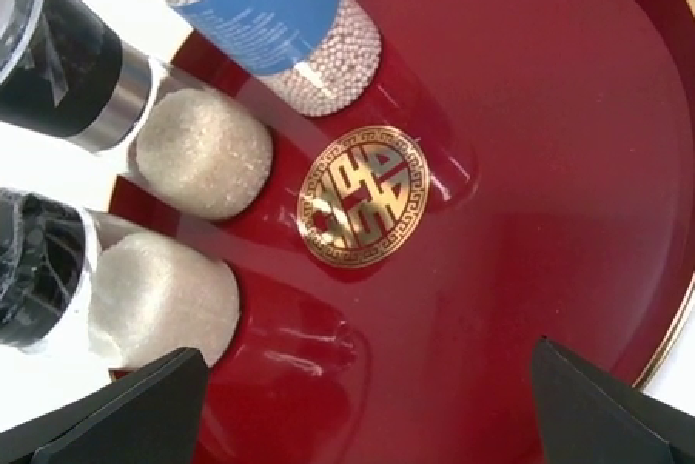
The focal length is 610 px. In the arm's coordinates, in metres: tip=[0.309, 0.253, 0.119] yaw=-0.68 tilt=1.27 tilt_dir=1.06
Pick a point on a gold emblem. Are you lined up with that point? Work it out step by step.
Gold emblem: pixel (369, 199)
Spot straight below the gripper: (496, 406)
Gap right in the picture: about -0.051 m
Gap up in the picture: about 0.098 m
Picture right, in the arm's axes = (cos(yaw), sin(yaw)) = (cos(-0.68), sin(-0.68)) = (0.778, -0.629)
Picture up, in the arm's axes = (-sin(yaw), cos(yaw)) = (0.629, 0.778)
Move = gap right * picture right + gap up * picture up = -0.051 * (0.778, -0.629) + 0.098 * (0.629, 0.778) = (0.022, 0.108) m
Target = tip + move = (0.309, 0.253) + (0.022, 0.108) = (0.331, 0.361) m
Distance to move = sqrt(0.022^2 + 0.108^2) = 0.110 m
Lined up (within 0.02 m)? 0.110 >= 0.02, so no
